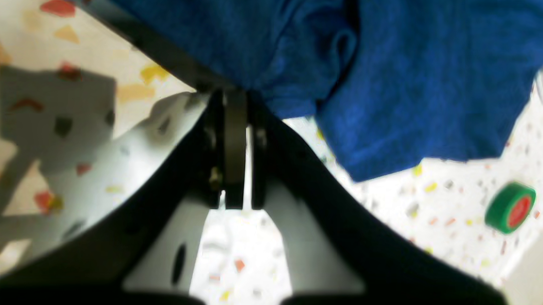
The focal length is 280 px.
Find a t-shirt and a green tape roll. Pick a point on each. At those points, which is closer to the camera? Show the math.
T-shirt: pixel (371, 53), depth: about 14.3 cm
Green tape roll: pixel (510, 206), depth: about 24.9 cm
Compare the depths: 14.3 < 24.9
Answer: t-shirt
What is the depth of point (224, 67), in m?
0.127
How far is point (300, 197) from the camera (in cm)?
6.7
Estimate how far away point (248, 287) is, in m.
0.193
